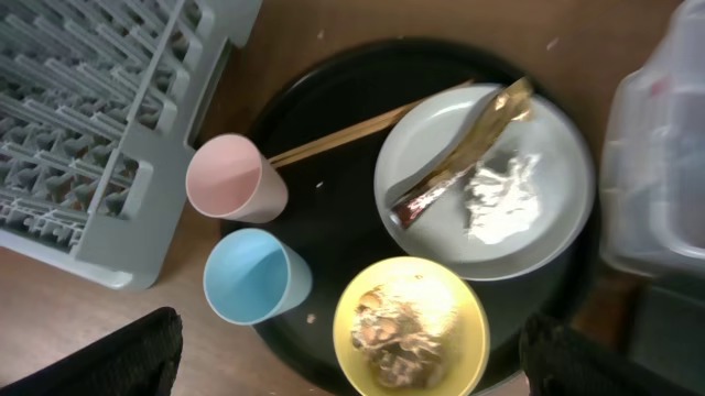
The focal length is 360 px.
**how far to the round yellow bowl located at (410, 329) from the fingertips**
0.237 m

